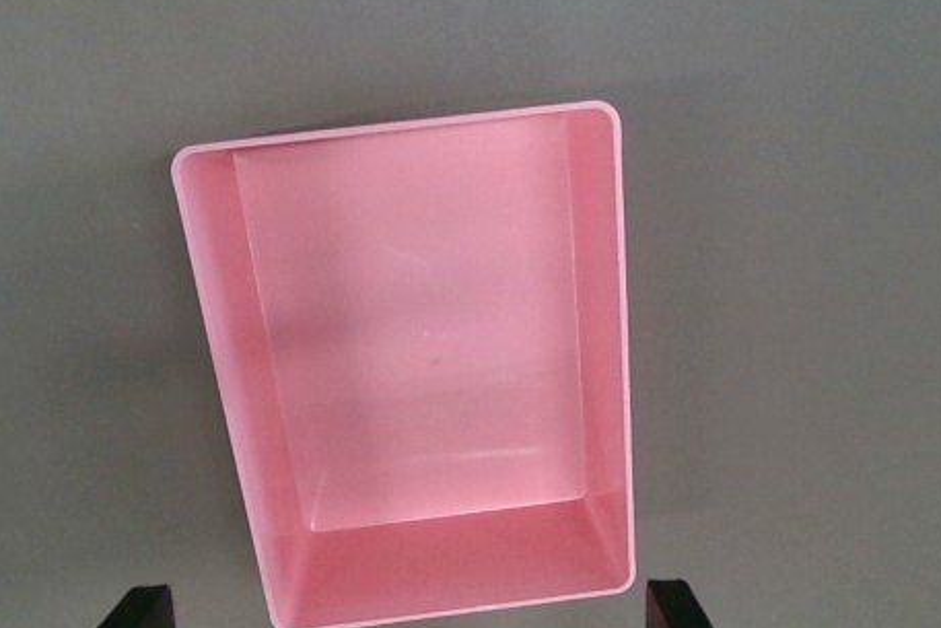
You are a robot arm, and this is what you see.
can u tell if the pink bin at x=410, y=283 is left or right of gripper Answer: Left, judging by the image.
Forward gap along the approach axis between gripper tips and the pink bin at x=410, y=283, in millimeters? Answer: Close to 388 millimeters.
